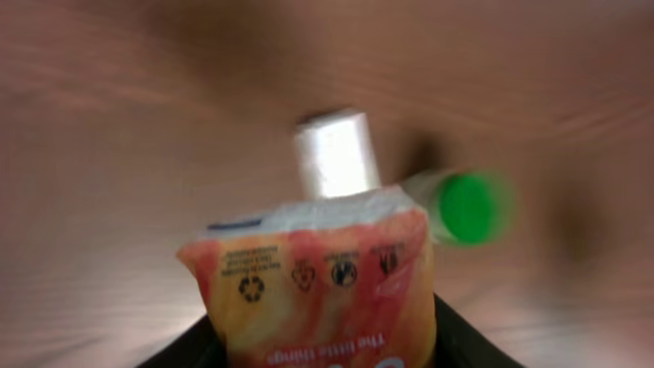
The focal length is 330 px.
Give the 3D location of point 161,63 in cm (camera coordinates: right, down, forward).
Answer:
(-14.0, -10.1, 27.6)

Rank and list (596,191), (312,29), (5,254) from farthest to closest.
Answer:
(596,191) → (312,29) → (5,254)

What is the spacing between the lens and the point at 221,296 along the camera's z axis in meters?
0.066

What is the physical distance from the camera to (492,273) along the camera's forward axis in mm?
412

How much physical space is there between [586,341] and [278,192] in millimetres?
507

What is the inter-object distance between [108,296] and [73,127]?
0.449 ft

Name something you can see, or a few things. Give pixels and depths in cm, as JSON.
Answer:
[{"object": "orange-red snack pouch", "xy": [318, 276], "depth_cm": 6.4}]

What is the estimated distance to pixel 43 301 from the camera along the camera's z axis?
0.249 meters

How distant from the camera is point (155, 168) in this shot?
27.6cm

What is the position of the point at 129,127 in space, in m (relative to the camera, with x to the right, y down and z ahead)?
(-0.163, -0.047, 0.268)

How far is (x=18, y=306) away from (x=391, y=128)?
35.2 centimetres

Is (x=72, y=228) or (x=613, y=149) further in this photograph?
(x=613, y=149)

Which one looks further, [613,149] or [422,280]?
[613,149]

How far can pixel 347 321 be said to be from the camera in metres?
0.064

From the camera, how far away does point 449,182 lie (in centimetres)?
28.9

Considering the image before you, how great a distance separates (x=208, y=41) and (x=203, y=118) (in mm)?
68

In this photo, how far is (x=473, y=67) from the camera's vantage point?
1.304 feet

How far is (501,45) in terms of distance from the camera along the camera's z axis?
413mm
